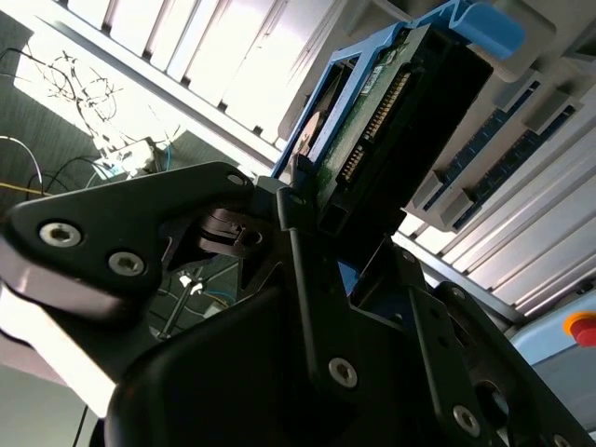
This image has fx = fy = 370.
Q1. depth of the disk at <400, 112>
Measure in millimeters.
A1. 114 millimeters

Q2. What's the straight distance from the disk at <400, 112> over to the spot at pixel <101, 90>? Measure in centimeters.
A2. 132 centimeters

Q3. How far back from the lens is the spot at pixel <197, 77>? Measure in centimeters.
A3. 34 centimeters

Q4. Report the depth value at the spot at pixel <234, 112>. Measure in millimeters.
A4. 350 millimeters

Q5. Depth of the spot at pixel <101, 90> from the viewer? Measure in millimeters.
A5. 1187 millimeters

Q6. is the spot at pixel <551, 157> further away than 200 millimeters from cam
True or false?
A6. True

